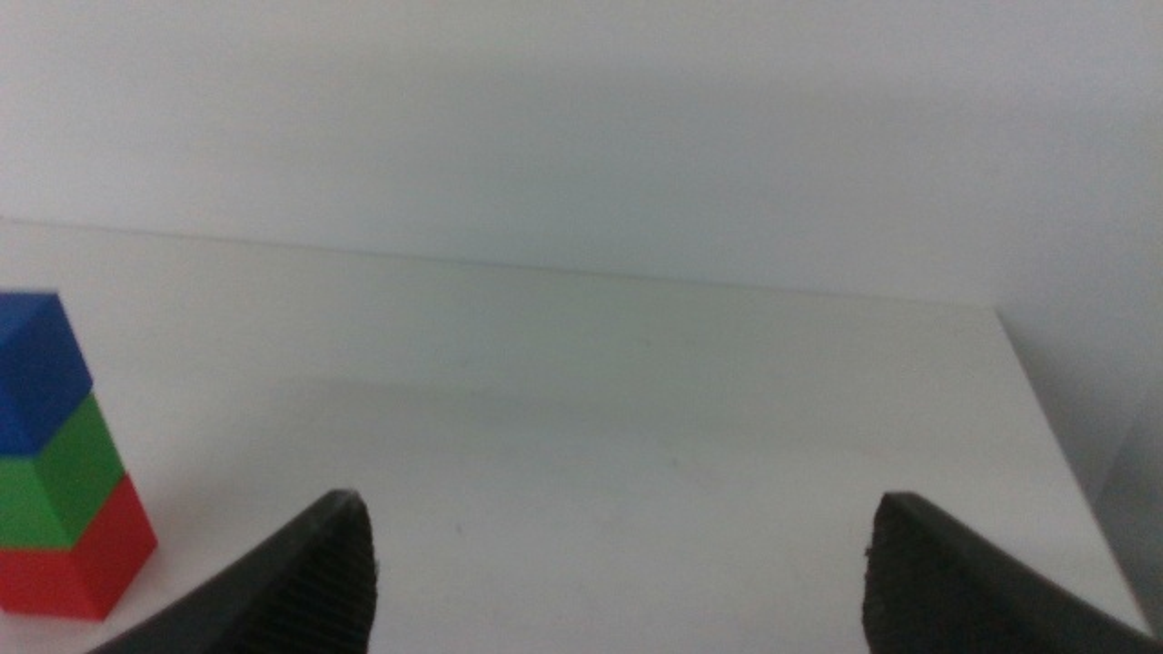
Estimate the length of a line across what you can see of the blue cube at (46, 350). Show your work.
Physical span ~ 6.2 cm
Opposite edges: (46, 293), (46, 442)
Span in pixels = 442 - 293 = 149 px
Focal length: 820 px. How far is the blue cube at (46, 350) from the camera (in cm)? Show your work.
Distance from the camera = focal length * physical span / span in pixels = 820 * 6.2 / 149 = 34.1 cm
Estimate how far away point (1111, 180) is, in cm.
57.3
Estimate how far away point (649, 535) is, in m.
0.44
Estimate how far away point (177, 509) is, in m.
0.45
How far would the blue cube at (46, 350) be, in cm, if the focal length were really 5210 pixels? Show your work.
Distance from the camera = focal length * physical span / span in pixels = 5210 * 6.2 / 149 = 216.8 cm
